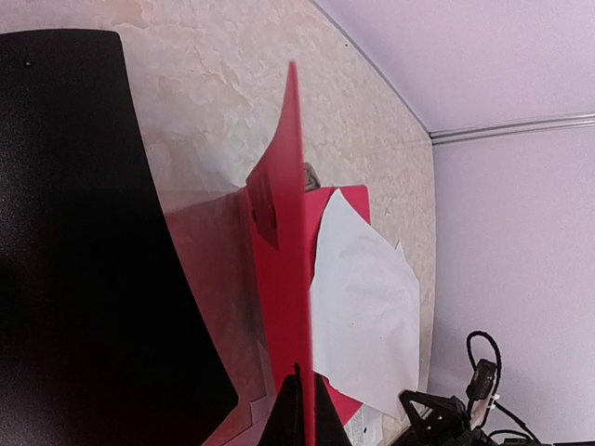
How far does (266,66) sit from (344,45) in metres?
0.209

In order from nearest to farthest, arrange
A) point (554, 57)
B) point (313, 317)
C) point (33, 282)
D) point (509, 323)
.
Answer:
point (33, 282) < point (313, 317) < point (554, 57) < point (509, 323)

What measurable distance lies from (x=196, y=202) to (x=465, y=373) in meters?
0.803

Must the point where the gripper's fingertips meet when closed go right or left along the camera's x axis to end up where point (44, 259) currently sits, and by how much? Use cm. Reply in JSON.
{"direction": "left", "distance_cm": 14.5}

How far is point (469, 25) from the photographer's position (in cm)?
42.8

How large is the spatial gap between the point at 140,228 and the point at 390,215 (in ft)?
1.395

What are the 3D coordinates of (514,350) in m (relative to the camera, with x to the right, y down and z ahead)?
(0.531, 0.312, 0.644)

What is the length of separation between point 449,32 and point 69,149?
569mm

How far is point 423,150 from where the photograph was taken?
0.736 meters

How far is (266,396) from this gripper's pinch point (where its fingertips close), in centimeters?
22.6

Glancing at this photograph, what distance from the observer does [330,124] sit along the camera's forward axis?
1.334 feet

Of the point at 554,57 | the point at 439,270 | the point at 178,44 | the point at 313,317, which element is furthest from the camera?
the point at 439,270

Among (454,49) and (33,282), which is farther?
(454,49)

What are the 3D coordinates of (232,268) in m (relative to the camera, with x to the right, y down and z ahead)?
(-0.055, 0.037, 0.270)

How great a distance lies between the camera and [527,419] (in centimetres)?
57.1

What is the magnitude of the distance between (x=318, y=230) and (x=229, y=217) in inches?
5.02

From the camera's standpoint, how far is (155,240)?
0.696 ft

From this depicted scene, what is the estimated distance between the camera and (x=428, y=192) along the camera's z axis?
2.432 feet

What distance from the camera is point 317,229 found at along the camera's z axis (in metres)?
0.367

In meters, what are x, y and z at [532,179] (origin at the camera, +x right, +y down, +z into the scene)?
(0.600, -0.113, 0.691)

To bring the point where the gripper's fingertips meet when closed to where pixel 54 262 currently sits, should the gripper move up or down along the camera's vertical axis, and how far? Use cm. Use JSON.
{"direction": "up", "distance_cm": 2.8}

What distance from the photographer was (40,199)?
14.6 centimetres

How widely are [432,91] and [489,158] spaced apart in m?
0.280

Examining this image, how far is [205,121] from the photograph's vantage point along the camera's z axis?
0.255 m

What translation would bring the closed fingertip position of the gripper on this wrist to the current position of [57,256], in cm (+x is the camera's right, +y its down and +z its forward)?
(-14.0, -3.2, 5.9)

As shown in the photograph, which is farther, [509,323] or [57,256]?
[509,323]

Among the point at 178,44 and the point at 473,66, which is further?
the point at 473,66
